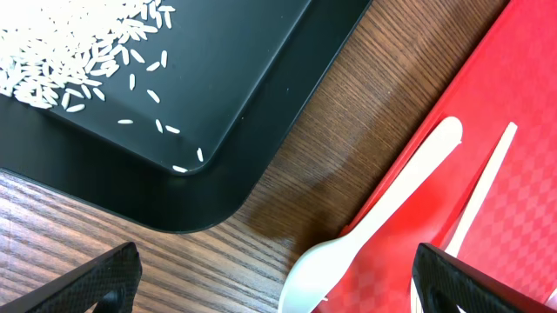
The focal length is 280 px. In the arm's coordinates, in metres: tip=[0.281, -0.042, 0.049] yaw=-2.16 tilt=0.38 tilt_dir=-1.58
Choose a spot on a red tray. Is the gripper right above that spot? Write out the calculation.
Red tray: at (501, 91)
Spot straight below the gripper: (241, 191)
Offset right in the picture ≈ 0.177 m
Offset up in the picture ≈ 0.055 m
Picture right, in the arm's axes = (cos(yaw), sin(yaw)) = (cos(-2.16), sin(-2.16)) = (-0.556, -0.831)
Picture up, in the arm's axes = (-sin(yaw), cos(yaw)) = (0.831, -0.556)
Move = offset right · picture right + offset up · picture up = 0.177 · (-0.556, -0.831) + 0.055 · (0.831, -0.556) = (-0.053, -0.178) m
New position = tip + move = (0.281, -0.042) + (-0.053, -0.178) = (0.228, -0.220) m
Distance to move = √((-0.053)² + (-0.178)²) = 0.186 m
Lined up (within 0.02 m)? 0.186 ≥ 0.02, so no
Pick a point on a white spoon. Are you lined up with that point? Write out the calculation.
White spoon: at (318, 270)
Spot straight below the gripper: (241, 191)
Offset right in the picture ≈ 0.034 m
Offset up in the picture ≈ -0.037 m
Picture right, in the arm's axes = (cos(yaw), sin(yaw)) = (cos(-2.16), sin(-2.16)) = (-0.556, -0.831)
Picture up, in the arm's axes = (-sin(yaw), cos(yaw)) = (0.831, -0.556)
Move = offset right · picture right + offset up · picture up = 0.034 · (-0.556, -0.831) + (-0.037) · (0.831, -0.556) = (-0.050, -0.008) m
New position = tip + move = (0.281, -0.042) + (-0.050, -0.008) = (0.231, -0.050) m
Distance to move = √((-0.050)² + (-0.008)²) = 0.051 m
Lined up (within 0.02 m)? 0.051 ≥ 0.02, so no
